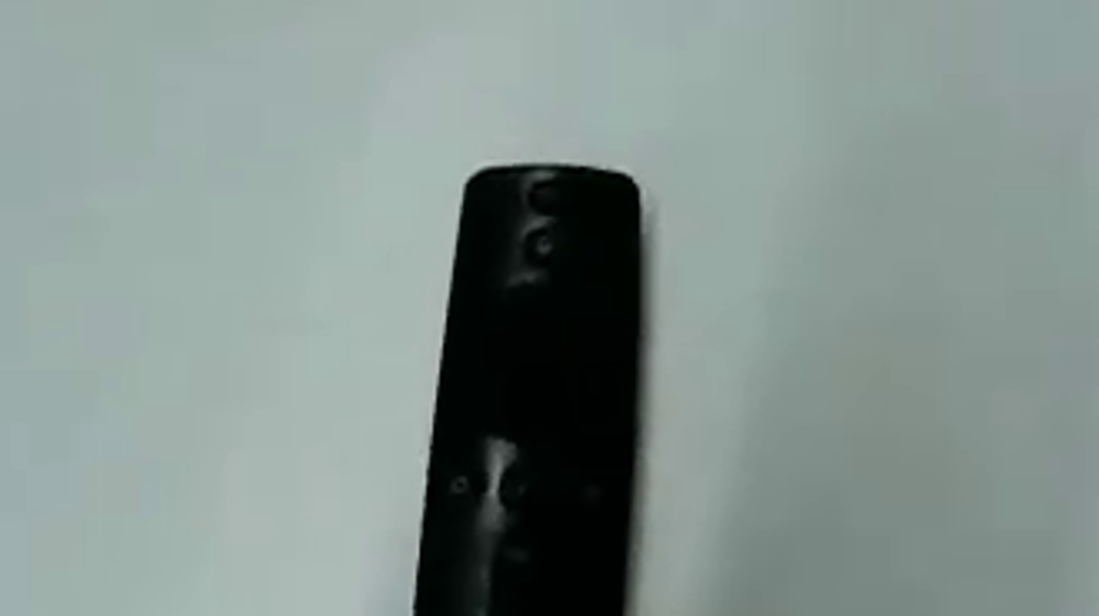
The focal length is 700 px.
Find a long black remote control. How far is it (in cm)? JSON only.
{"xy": [521, 591], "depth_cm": 11.0}
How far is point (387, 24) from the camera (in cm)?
17.3
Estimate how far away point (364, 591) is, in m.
0.13
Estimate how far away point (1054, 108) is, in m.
0.15
